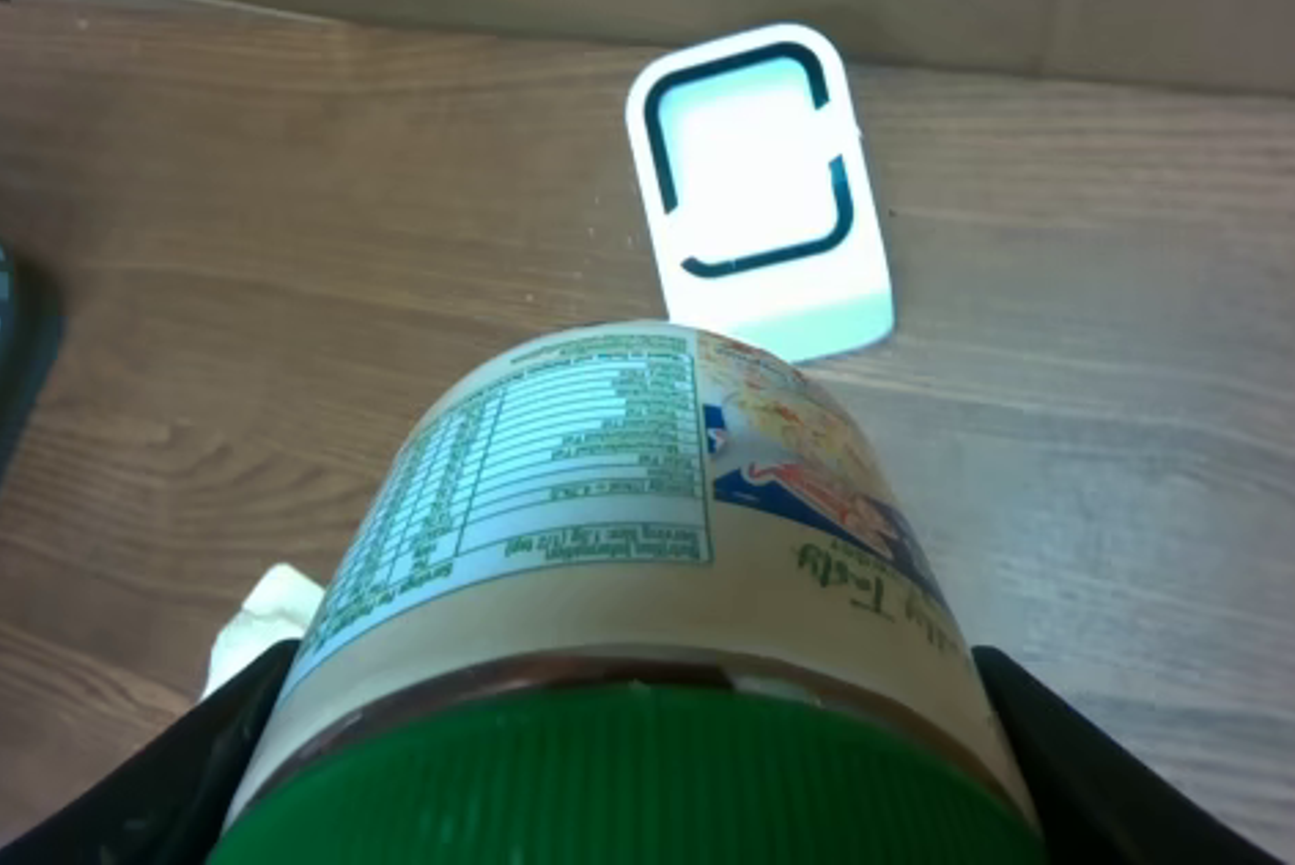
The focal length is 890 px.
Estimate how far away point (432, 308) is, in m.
0.47
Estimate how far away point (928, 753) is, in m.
0.07
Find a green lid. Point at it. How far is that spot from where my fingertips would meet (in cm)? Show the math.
Where the fingertips would meet: pixel (662, 693), depth ≈ 9.5 cm
Green lid: pixel (596, 773), depth ≈ 5.8 cm
Ahead = object depth - fingertip depth = 5.8 - 9.5 = -3.7 cm
Right of the fingertips ≈ -0.4 cm
Down from the fingertips ≈ -0.8 cm
Distance = sqrt(ahead^2 + right^2 + down^2) = sqrt((-3.7)^2 + (-0.4)^2 + (-0.8)^2) = 3.8 cm
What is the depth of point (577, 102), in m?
0.48
